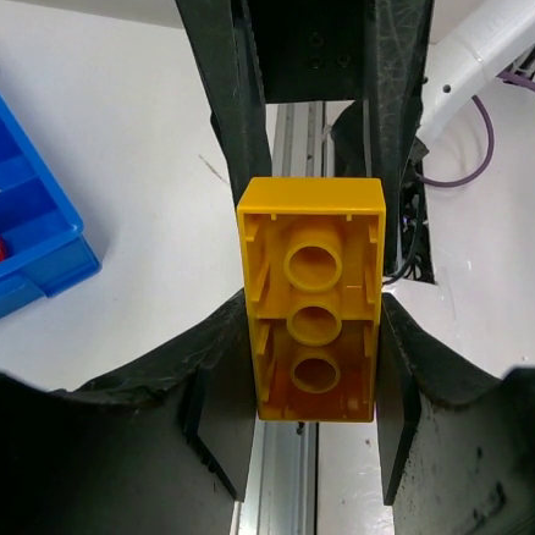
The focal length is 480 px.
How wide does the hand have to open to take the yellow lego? 3.2 cm
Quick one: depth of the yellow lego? 11.1 cm
